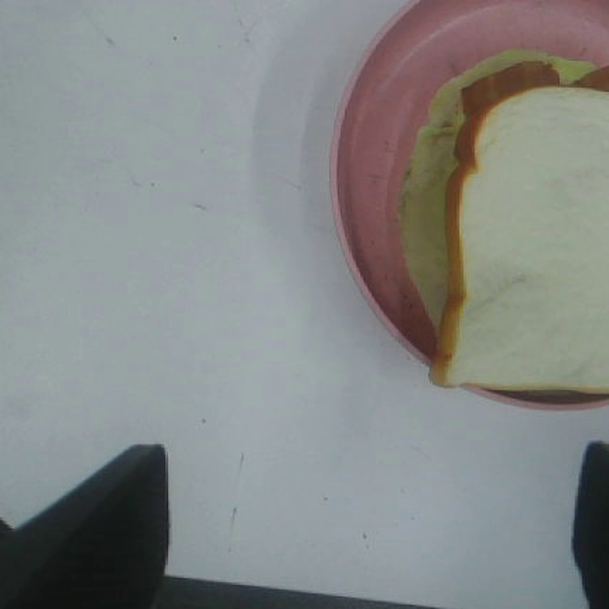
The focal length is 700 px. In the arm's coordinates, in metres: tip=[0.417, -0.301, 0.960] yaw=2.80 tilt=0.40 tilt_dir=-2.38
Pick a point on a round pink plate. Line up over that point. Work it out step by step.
Round pink plate: pixel (376, 157)
Spot straight below the gripper: (277, 375)
Error right in the picture ~ 0.047 m
Error up in the picture ~ 0.105 m
Picture right, in the arm's axes = (cos(yaw), sin(yaw)) = (cos(2.80), sin(2.80)) = (-0.942, 0.335)
Picture up, in the arm's axes = (-sin(yaw), cos(yaw)) = (-0.335, -0.942)
Move = error right * picture right + error up * picture up = 0.047 * (-0.942, 0.335) + 0.105 * (-0.335, -0.942) = (-0.079, -0.083) m
New position = tip + move = (0.417, -0.301) + (-0.079, -0.083) = (0.338, -0.384) m
Length of the move = sqrt((-0.079)**2 + (-0.083)**2) = 0.115 m
Lined up already (within 0.02 m)? 0.115 >= 0.02, so no
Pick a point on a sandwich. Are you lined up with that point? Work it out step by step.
Sandwich: pixel (567, 240)
Spot straight below the gripper: (277, 375)
Error right in the picture ~ 0.120 m
Error up in the picture ~ 0.062 m
Picture right, in the arm's axes = (cos(yaw), sin(yaw)) = (cos(2.80), sin(2.80)) = (-0.942, 0.335)
Picture up, in the arm's axes = (-sin(yaw), cos(yaw)) = (-0.335, -0.942)
Move = error right * picture right + error up * picture up = 0.120 * (-0.942, 0.335) + 0.062 * (-0.335, -0.942) = (-0.134, -0.018) m
New position = tip + move = (0.417, -0.301) + (-0.134, -0.018) = (0.283, -0.319) m
Length of the move = sqrt((-0.134)**2 + (-0.018)**2) = 0.135 m
Lined up (within 0.02 m)? 0.135 >= 0.02, so no
